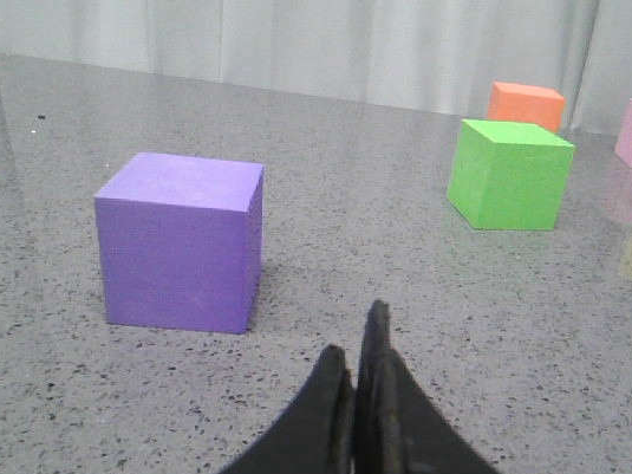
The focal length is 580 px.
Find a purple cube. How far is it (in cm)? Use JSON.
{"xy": [180, 218], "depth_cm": 23.2}
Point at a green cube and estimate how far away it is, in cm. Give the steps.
Location: (510, 171)
Endpoints: (454, 165), (564, 188)
Span in the image = sqrt((564 - 454)^2 + (188 - 165)^2) = 112 px
True span: about 7.9 cm
Distance from the camera = focal length * true span / span in the image = 580 * 7.9 / 112 = 40.9 cm
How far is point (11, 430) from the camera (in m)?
0.194
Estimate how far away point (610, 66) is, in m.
0.696
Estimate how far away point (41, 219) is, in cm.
33.7
